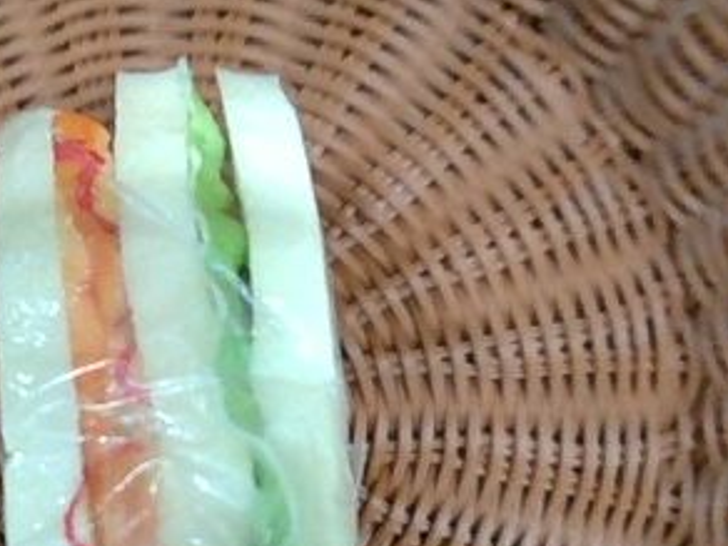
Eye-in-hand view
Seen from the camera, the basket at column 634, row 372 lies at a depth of 0.210 m.
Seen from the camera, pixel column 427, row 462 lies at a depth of 0.209 m.
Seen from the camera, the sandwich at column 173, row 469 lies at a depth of 0.110 m.
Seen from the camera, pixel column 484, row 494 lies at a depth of 0.209 m.
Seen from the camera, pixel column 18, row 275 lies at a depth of 0.117 m.
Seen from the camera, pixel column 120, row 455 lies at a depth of 0.110 m.
